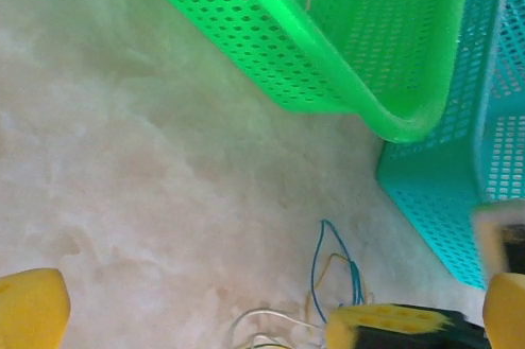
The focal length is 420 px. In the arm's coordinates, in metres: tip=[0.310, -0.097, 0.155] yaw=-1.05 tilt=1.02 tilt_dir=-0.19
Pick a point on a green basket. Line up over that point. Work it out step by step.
Green basket: at (370, 52)
Where the gripper would land: (49, 267)
Gap right in the picture ≈ 0.199 m
Gap up in the picture ≈ 0.160 m
Picture right, in the arm's axes = (cos(yaw), sin(yaw)) = (cos(-1.05), sin(-1.05)) = (0.498, -0.867)
Picture up, in the arm's axes = (-sin(yaw), cos(yaw)) = (0.867, 0.498)
Move = gap right × picture right + gap up × picture up = 0.199 × (0.498, -0.867) + 0.160 × (0.867, 0.498) = (0.238, -0.093) m
Target = tip + move = (0.310, -0.097) + (0.238, -0.093) = (0.548, -0.190) m
Distance to move = √(0.238² + (-0.093)²) = 0.256 m
Lined up before moving (within 0.02 m)? 0.256 ≥ 0.02, so no
